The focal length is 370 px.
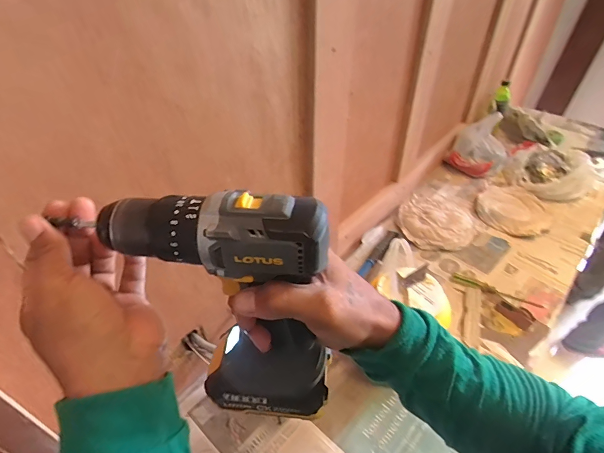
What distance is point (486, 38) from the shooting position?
119.4 cm

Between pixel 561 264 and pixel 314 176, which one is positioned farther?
pixel 561 264

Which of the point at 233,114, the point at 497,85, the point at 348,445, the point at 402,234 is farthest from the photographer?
the point at 497,85

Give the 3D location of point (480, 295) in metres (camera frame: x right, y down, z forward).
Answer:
(0.412, 0.158, 0.857)

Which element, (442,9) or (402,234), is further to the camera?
(402,234)

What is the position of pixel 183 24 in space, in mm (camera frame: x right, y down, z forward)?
(-132, -224, 414)

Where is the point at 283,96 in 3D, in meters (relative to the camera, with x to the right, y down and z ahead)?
(-0.029, -0.208, 0.592)

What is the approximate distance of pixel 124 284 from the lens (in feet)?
1.005

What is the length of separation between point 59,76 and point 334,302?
329 mm

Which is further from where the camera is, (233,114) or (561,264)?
(561,264)

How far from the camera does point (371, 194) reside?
3.326 feet

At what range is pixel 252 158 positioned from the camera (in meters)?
0.603

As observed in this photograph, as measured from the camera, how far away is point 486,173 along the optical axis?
1.183 metres

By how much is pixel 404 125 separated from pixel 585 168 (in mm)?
527

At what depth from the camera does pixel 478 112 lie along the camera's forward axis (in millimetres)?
1308

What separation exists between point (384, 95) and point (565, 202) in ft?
2.117

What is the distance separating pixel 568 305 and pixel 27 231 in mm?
1711

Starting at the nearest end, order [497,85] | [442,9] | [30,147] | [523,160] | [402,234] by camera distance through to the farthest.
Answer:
[30,147]
[442,9]
[402,234]
[523,160]
[497,85]

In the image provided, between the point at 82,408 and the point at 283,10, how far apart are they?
509 mm

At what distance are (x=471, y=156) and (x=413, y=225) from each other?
0.385 metres

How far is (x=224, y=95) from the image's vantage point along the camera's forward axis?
499 mm

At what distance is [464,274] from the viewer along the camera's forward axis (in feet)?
2.980

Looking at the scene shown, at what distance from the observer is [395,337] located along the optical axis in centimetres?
29.0
